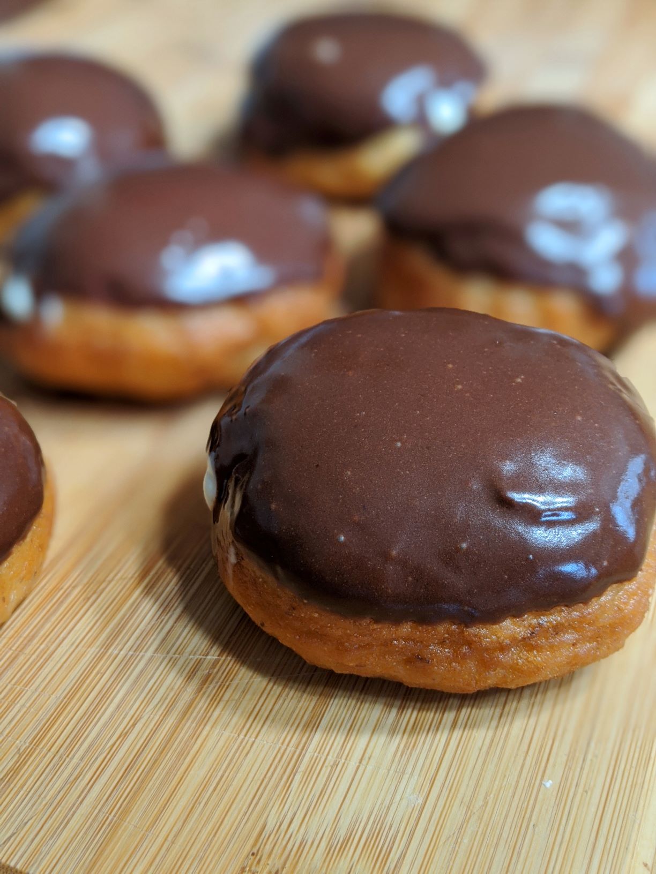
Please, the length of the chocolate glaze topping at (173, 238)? about 0.081 metres
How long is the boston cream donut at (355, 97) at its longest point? about 0.077 metres
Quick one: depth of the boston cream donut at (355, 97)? about 0.406 metres
